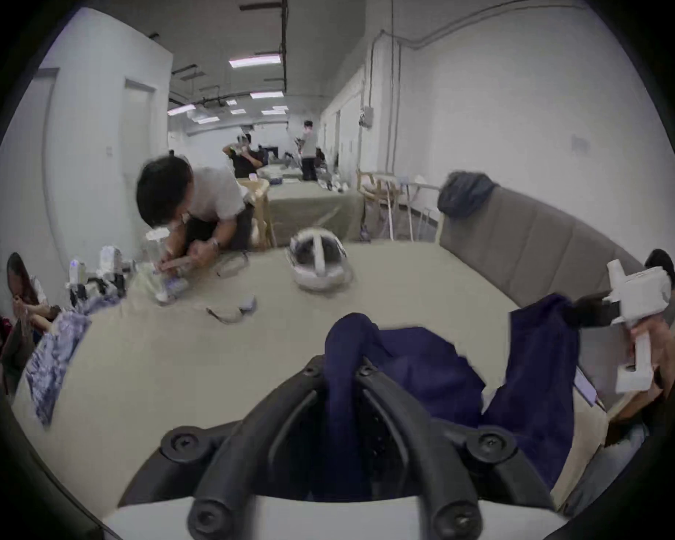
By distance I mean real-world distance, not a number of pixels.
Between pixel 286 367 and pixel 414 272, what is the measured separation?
579 millimetres

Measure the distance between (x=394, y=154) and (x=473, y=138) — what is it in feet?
5.12

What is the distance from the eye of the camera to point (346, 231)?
2063 millimetres

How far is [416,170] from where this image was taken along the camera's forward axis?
3.20 m

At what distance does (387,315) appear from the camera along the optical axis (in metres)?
0.55

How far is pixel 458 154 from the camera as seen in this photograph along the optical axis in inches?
85.55

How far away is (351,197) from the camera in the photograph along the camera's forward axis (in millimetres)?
1929

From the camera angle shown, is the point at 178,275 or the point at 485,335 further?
the point at 178,275

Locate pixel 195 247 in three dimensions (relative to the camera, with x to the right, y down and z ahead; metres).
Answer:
(-0.552, -0.090, 0.688)

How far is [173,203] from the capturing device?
0.53 m

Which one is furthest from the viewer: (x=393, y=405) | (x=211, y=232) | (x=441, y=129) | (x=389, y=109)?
(x=389, y=109)

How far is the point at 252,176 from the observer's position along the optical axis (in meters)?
2.45

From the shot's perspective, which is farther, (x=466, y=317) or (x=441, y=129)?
(x=441, y=129)

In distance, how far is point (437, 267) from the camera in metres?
0.81

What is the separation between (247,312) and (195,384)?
0.25 m

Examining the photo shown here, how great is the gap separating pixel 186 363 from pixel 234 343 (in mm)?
131

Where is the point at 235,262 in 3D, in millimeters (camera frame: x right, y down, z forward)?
(-411, -32, 779)

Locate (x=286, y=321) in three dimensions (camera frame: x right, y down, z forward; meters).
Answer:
(-0.131, 0.132, 0.517)

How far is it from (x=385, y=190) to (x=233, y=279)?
82.28 inches

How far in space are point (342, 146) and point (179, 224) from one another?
17.225 ft

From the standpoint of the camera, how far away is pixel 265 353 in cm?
42.3

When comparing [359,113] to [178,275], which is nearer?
[178,275]

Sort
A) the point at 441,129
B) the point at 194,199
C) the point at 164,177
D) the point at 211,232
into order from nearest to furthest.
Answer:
the point at 164,177 → the point at 194,199 → the point at 211,232 → the point at 441,129
